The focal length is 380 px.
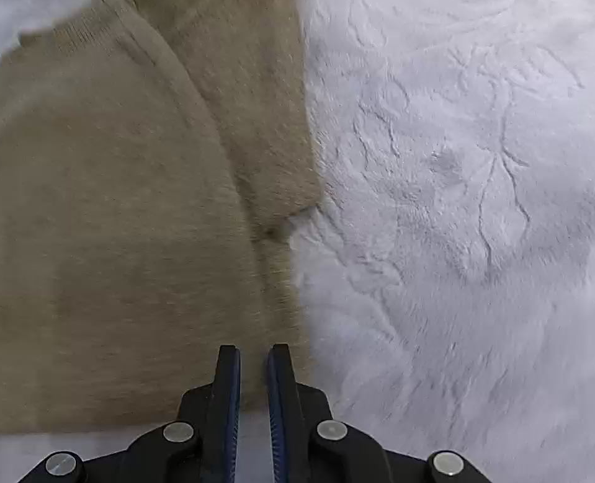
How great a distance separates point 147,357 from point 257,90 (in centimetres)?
13.0

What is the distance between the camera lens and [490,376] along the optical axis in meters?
0.12

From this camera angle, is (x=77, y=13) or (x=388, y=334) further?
(x=77, y=13)

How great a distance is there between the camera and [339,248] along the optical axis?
0.497 feet

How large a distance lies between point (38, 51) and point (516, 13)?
312 millimetres

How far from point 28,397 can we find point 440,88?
256mm

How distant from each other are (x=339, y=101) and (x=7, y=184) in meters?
0.20

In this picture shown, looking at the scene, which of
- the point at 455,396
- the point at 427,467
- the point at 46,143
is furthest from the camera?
the point at 46,143

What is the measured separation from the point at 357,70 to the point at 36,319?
20.4 centimetres

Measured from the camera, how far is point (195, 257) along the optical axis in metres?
0.15

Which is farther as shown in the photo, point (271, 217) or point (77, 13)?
point (77, 13)

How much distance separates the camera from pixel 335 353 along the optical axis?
0.14 meters

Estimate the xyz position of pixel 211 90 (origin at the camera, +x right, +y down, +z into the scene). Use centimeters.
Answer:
(-4.1, -7.5, 17.6)

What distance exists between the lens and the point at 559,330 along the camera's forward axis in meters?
0.12

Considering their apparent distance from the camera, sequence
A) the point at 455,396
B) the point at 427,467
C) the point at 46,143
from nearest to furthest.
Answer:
the point at 427,467, the point at 455,396, the point at 46,143

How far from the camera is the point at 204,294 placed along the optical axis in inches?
5.97

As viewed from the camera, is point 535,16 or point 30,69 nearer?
point 535,16

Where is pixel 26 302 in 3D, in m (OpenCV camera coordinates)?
(-0.145, 0.032, 0.167)

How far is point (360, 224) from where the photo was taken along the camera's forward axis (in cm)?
15.1

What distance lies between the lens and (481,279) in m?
0.13

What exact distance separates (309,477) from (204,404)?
0.03m

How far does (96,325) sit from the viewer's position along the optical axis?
15.9 cm

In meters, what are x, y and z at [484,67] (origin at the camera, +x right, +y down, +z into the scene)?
(0.088, -0.080, 0.148)
